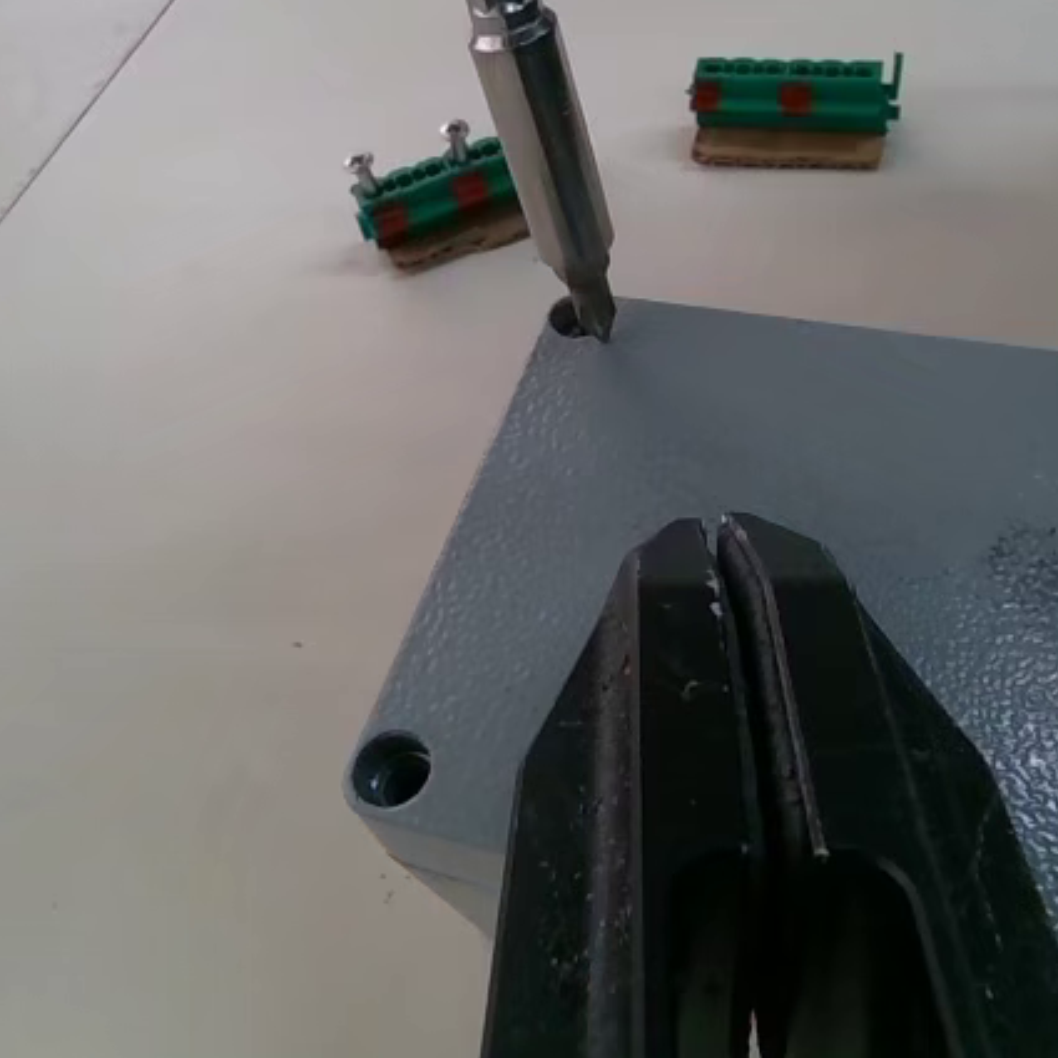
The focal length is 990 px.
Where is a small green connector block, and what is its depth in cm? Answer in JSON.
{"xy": [775, 95], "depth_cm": 23.2}
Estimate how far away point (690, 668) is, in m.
0.07
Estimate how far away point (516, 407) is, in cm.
12.5
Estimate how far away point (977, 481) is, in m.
0.11
